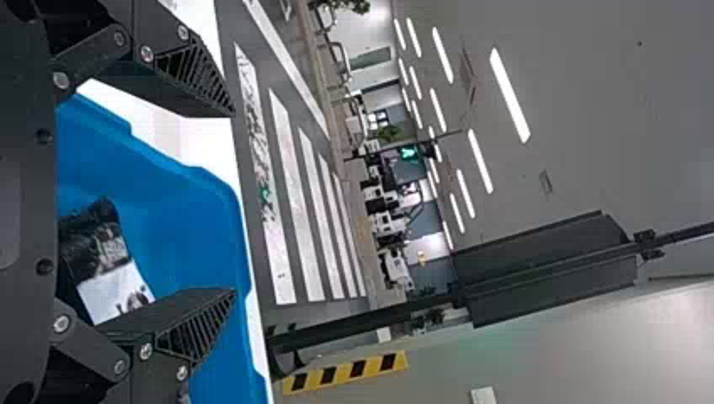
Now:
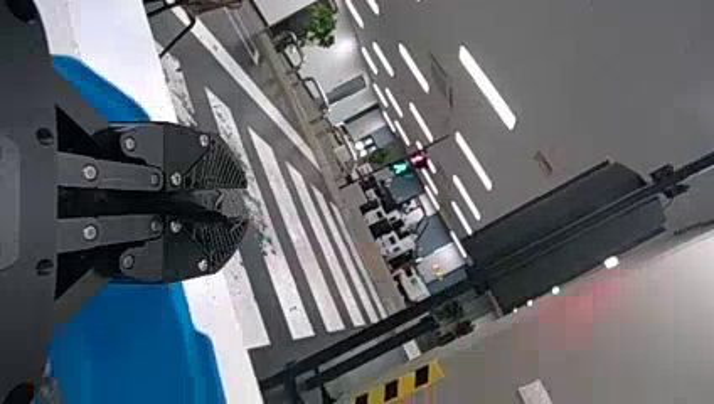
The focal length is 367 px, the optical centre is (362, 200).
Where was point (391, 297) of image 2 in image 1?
[373, 275]
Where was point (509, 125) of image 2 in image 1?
[523, 138]
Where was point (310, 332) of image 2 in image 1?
[293, 299]
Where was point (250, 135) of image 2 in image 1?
[269, 97]
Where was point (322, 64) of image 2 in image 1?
[352, 29]
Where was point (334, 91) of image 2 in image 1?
[358, 58]
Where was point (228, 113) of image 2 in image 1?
[252, 73]
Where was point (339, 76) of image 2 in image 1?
[366, 44]
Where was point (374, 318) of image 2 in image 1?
[353, 293]
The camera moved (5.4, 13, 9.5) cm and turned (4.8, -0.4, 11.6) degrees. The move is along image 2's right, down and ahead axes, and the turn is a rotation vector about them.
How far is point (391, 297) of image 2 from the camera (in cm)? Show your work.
Same point in image 1: (373, 275)
Lens distortion: small
With the camera's turn undone = (373, 275) rotated by (-4.8, 0.4, -11.6) degrees = (394, 303)
Parallax in y = 303 - 297 = 6 px, too small to triangulate
Estimated depth ≈ 717.7 cm
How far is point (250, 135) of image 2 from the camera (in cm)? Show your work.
Same point in image 1: (269, 97)
Lens distortion: small
With the camera's turn undone = (269, 97) rotated by (-4.8, 0.4, -11.6) degrees = (258, 149)
Parallax in y = 149 - 135 = 14 px
Pixels from centre = 149 - 200 = -51 px
Depth = (focal length · move down - pixels from centre · move ahead) / parallax = (367 · 13 - (-51) · 9.5) / 14 = (4771 - (-484.5)) / 14 = 5255.5 / 14 = 375.4 cm
